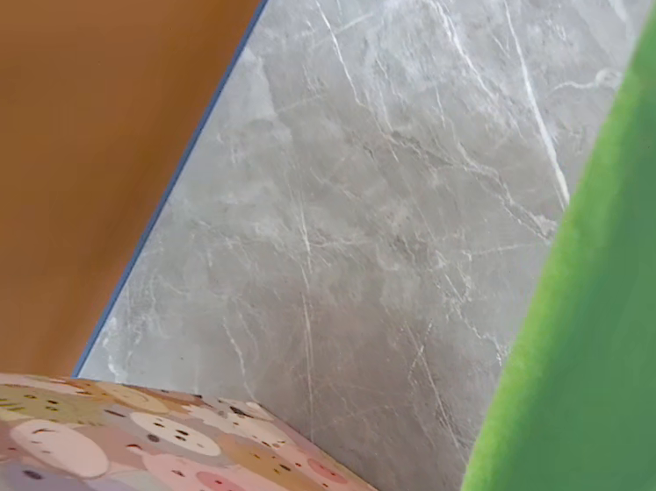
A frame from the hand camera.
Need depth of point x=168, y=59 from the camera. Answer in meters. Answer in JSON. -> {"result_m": 0.650}
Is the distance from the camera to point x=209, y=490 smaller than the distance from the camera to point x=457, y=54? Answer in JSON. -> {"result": true}
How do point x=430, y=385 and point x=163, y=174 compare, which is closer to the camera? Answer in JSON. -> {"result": "point x=430, y=385"}
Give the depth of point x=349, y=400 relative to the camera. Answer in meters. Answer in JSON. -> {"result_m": 0.412}
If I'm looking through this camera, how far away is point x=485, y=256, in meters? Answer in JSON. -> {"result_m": 0.394}
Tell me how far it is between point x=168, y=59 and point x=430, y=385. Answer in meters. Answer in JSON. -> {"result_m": 0.434}
